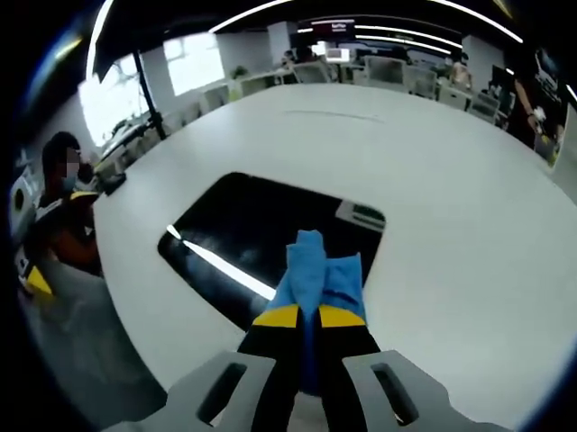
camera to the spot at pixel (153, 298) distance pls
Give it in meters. about 0.148 meters
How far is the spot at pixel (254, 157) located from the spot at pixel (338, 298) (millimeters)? about 270 millimeters
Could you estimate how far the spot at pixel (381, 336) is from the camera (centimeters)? about 11.2 centimeters
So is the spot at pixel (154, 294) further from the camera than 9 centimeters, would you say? yes
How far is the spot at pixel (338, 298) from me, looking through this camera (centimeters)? about 11.3 centimeters
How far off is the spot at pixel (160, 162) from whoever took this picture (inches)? about 15.6 inches
